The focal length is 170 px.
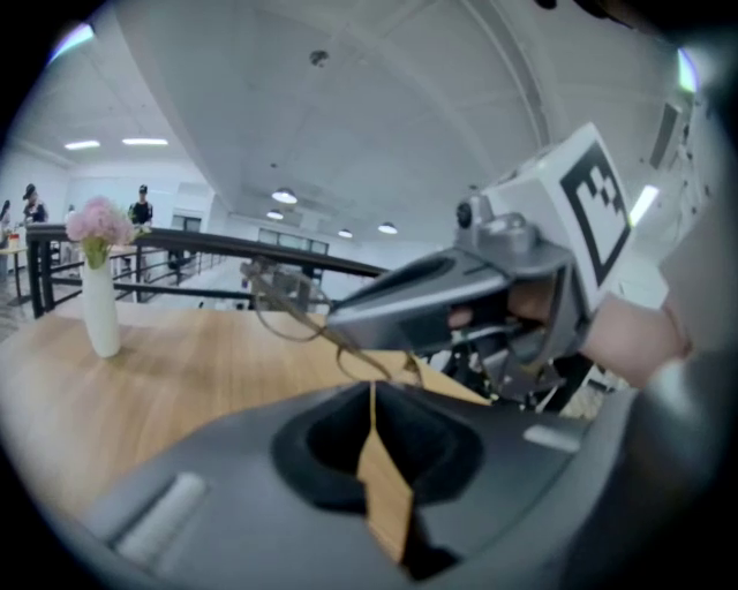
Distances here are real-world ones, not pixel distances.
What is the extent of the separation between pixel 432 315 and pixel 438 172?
14.599 ft

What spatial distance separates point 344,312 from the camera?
4.46 inches

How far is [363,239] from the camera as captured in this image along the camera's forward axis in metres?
6.652

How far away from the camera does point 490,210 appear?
0.104 m

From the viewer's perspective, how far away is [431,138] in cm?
241.1

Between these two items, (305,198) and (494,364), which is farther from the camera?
(305,198)

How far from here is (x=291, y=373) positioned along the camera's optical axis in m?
0.324

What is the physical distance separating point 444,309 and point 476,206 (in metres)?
0.084

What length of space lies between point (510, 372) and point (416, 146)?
13.027ft

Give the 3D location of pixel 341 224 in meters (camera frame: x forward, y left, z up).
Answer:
(6.118, 1.074, 2.623)

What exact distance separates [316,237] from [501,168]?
19.783 ft

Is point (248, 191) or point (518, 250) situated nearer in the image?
point (518, 250)

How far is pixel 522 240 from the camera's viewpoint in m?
0.077

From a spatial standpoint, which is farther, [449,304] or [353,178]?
[353,178]

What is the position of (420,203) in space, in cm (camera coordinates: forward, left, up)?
(462.6, -144.2, 267.4)

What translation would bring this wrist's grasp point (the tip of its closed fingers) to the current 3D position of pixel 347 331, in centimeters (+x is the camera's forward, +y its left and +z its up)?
(0.2, 2.3, 2.9)

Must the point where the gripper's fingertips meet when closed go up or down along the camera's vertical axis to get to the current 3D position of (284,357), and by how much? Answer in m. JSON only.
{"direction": "down", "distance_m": 0.095}

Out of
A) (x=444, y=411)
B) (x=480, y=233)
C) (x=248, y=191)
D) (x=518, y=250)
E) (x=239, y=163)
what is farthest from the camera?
(x=248, y=191)

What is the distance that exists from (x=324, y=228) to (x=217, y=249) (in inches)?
243.49

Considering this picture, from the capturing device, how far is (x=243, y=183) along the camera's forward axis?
12.405ft

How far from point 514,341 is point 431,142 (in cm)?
387.0

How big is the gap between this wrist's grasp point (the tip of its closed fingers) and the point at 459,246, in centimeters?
11.2

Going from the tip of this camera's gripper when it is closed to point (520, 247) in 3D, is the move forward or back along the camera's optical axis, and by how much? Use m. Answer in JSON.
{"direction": "back", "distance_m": 0.032}

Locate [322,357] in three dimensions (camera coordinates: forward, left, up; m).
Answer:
(0.415, 0.122, -0.160)

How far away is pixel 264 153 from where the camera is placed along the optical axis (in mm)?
2851

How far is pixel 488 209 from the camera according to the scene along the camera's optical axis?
105 mm

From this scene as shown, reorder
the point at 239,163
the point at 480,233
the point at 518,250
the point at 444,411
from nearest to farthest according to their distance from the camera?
the point at 444,411 → the point at 518,250 → the point at 480,233 → the point at 239,163
